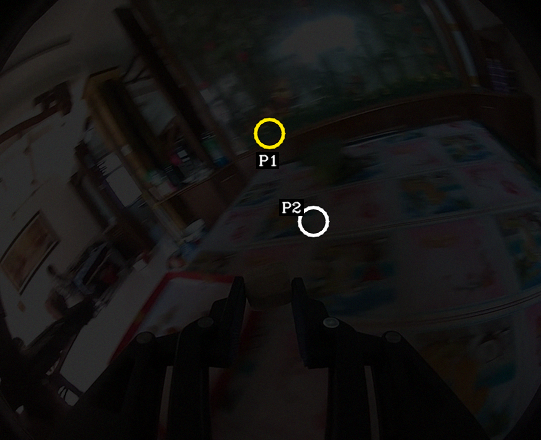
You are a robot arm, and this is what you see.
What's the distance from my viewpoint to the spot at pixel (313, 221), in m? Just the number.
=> 0.372
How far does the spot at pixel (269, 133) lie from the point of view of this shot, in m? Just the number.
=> 1.326
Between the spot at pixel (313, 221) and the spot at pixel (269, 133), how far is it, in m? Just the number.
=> 1.153
